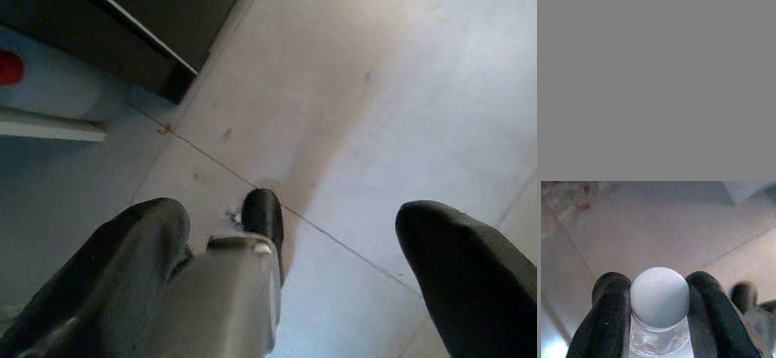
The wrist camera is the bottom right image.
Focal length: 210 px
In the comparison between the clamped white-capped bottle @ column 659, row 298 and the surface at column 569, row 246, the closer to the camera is the clamped white-capped bottle @ column 659, row 298.
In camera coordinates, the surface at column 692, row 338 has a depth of 3.6 in.
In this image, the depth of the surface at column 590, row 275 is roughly 28.3 in.
